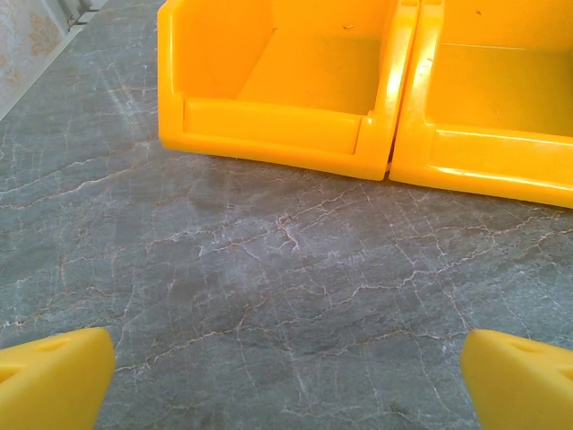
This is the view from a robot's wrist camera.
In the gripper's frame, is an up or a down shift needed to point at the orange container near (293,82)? Up.
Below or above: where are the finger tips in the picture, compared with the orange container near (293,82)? Below.
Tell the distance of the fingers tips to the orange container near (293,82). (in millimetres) 207 mm.
